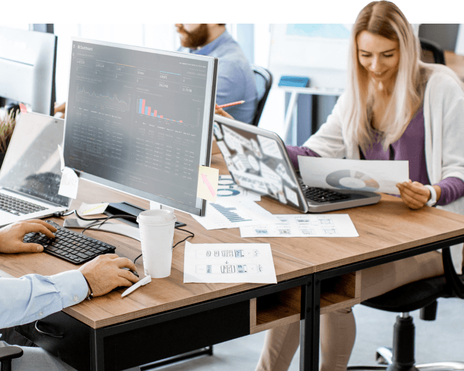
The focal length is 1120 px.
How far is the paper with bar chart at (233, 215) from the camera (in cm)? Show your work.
Opposite edges: (192, 216), (266, 210)
Physical size ≈ 18.9 cm
Size in pixels = √((266 - 192)² + (216 - 210)²) = 74 px
Depth = focal length × physical size / size in pixels = 1120 × 18.9 / 74 = 286.1 cm
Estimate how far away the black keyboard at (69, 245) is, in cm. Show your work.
Opposite edges: (23, 239), (115, 249)
Physical size ≈ 20.9 cm
Size in pixels = √((115 - 23)² + (249 - 239)²) = 93 px
Depth = focal length × physical size / size in pixels = 1120 × 20.9 / 93 = 251.7 cm
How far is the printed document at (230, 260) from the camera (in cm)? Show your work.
Opposite edges: (184, 261), (273, 263)
Physical size ≈ 19.7 cm
Size in pixels = √((273 - 184)² + (263 - 261)²) = 89 px
Depth = focal length × physical size / size in pixels = 1120 × 19.7 / 89 = 247.9 cm
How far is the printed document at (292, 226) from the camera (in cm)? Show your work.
Opposite edges: (239, 227), (355, 226)
Physical size ≈ 28.0 cm
Size in pixels = √((355 - 239)² + (227 - 226)²) = 116 px
Depth = focal length × physical size / size in pixels = 1120 × 28.0 / 116 = 270.3 cm
